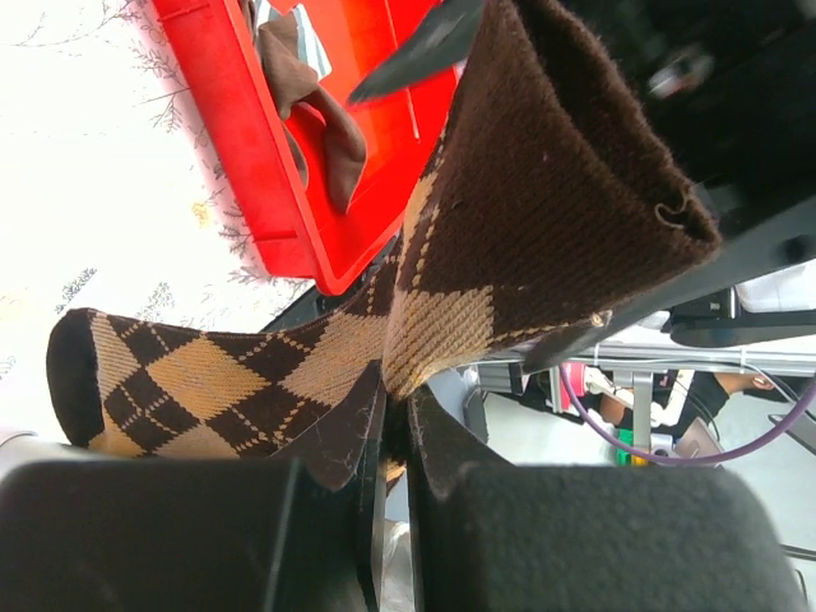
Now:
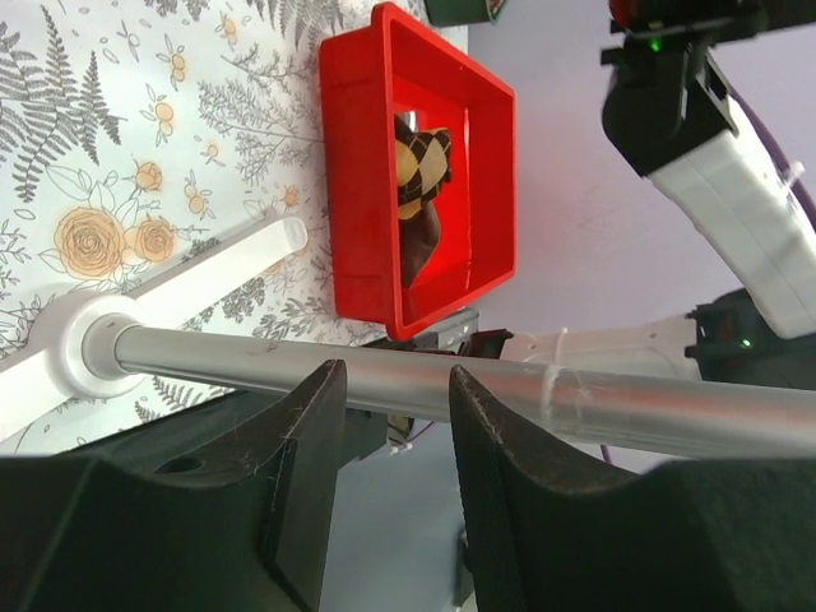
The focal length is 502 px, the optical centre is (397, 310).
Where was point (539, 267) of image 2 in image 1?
hidden
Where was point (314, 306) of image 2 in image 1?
[239, 278]
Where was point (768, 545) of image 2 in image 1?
on the gripper
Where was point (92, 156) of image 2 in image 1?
out of view
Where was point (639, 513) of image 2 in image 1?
on the gripper
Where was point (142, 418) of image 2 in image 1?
hidden
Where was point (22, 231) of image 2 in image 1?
out of view
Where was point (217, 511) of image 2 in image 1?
on the gripper
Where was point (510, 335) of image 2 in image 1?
hidden
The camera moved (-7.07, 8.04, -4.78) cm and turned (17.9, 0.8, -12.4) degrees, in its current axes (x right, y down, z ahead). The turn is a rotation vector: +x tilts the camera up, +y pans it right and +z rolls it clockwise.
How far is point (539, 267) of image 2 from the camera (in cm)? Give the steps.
Same point in image 1: hidden, so can't triangulate
Estimated depth ≈ 82.9 cm
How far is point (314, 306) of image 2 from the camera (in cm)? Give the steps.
Same point in image 1: (239, 278)
Lens distortion: small
With the camera's turn undone = (239, 278) rotated by (-17.9, -0.8, 12.4) degrees = (222, 401)
Disparity in y = 401 - 306 = 95 px
Pixels from centre = 401 - 310 = 91 px
Depth = (focal length · move down - pixels from centre · move ahead) / disparity = (502 · 8.04 - 91 · (-4.78)) / 95 = (4036.08 - (-434.98)) / 95 = 4471.06 / 95 = 47.1 cm
